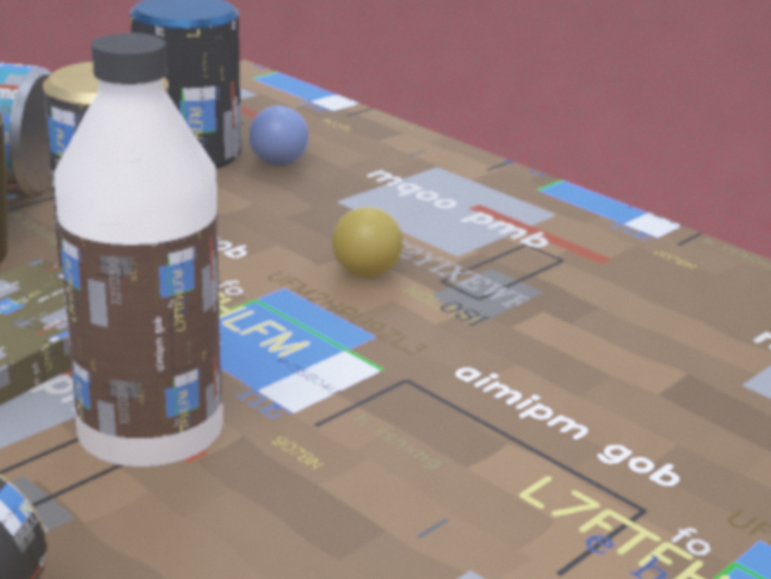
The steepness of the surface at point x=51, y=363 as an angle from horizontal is 90 degrees.
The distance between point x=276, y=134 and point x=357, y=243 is 185 millimeters.
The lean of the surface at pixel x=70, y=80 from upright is 89 degrees.
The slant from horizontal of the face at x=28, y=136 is 90 degrees.
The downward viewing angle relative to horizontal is 27 degrees.
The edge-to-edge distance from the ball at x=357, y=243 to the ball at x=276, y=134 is 145 millimeters.
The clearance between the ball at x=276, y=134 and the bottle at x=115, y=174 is 292 millimeters.
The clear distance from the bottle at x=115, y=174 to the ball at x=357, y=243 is 142 millimeters.
